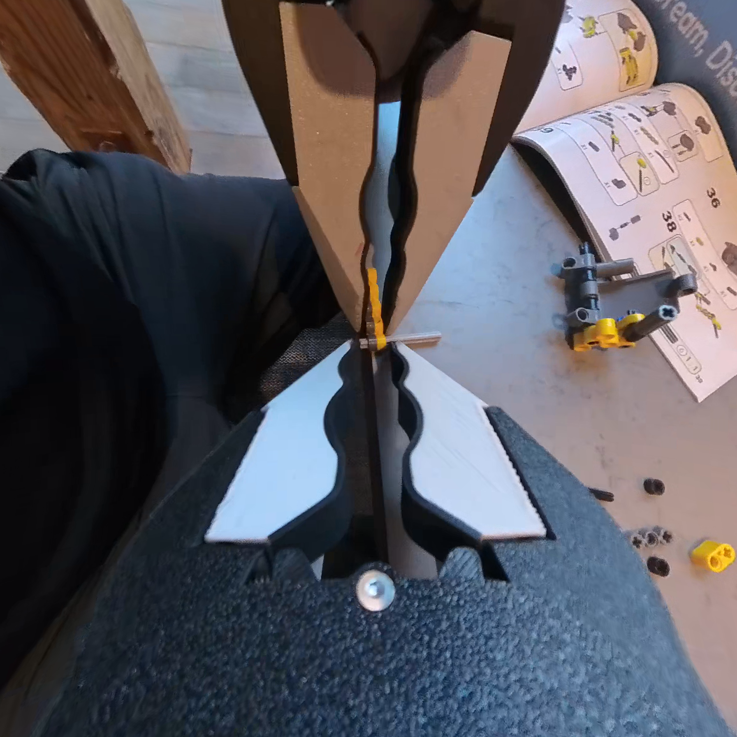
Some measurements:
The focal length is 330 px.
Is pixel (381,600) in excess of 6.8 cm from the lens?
No
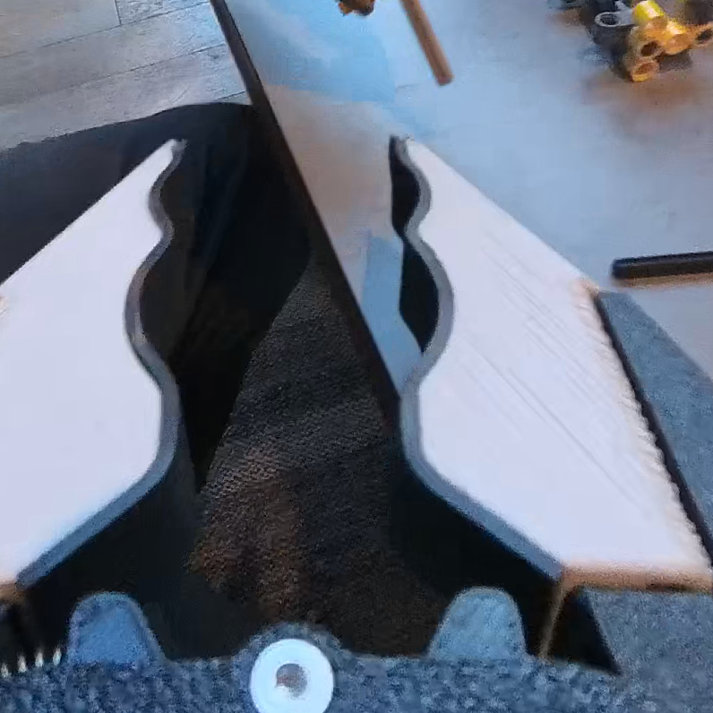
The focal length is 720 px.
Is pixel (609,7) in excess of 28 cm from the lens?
No
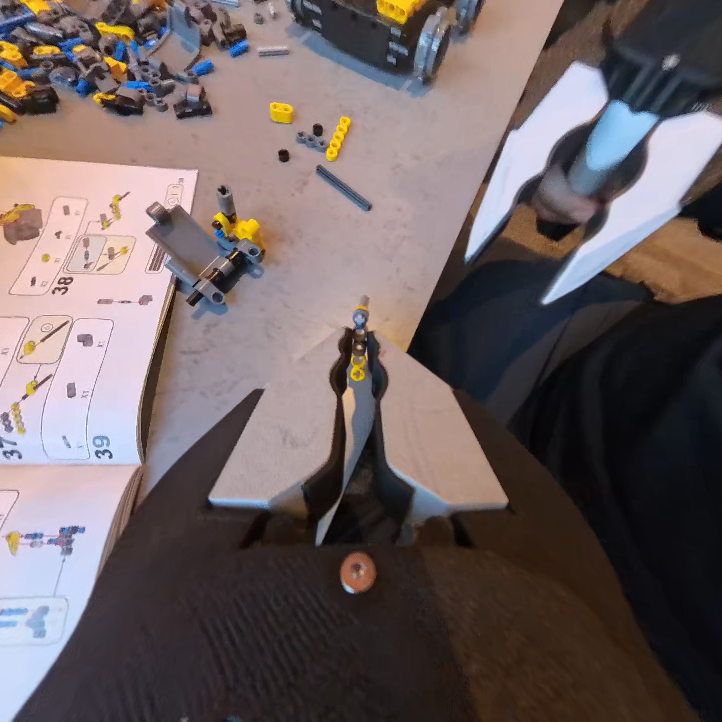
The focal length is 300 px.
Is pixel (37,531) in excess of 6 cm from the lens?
Yes
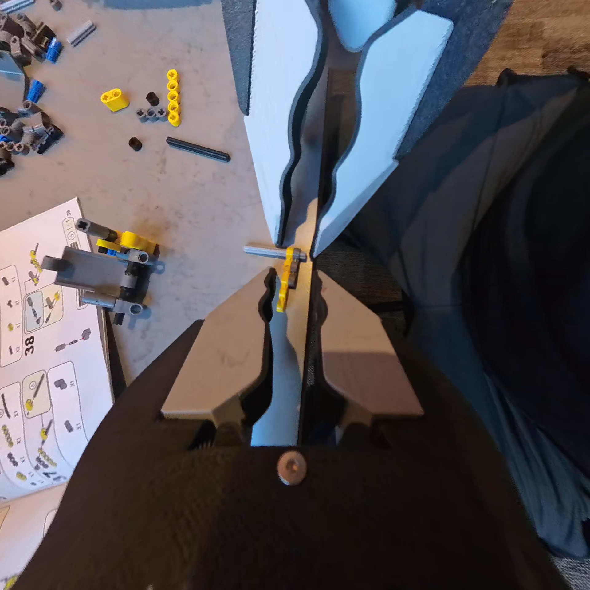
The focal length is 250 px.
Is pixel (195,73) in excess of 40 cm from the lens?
No
